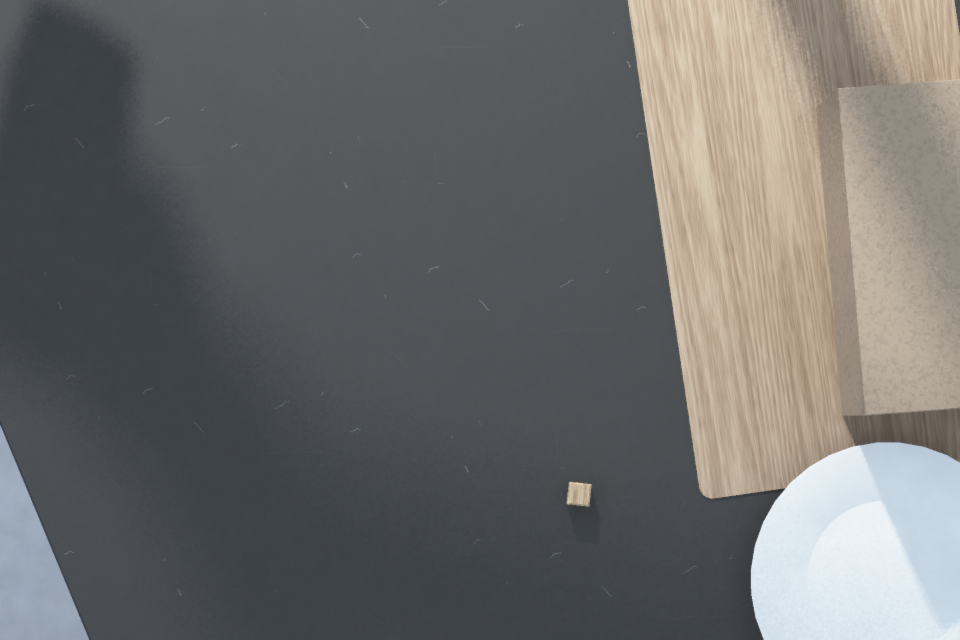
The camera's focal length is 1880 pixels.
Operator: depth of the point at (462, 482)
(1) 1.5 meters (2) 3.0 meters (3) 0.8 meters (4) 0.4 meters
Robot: 1
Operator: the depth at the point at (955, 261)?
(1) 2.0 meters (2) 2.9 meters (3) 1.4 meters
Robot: 3
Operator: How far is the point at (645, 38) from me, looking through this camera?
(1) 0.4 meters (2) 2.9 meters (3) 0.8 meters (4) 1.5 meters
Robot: 4
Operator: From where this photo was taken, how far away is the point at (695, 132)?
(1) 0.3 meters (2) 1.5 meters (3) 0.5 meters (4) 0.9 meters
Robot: 2
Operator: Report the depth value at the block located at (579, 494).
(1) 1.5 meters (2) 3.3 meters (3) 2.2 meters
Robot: 1
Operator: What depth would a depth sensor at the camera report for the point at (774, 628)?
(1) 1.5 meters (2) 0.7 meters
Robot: 1
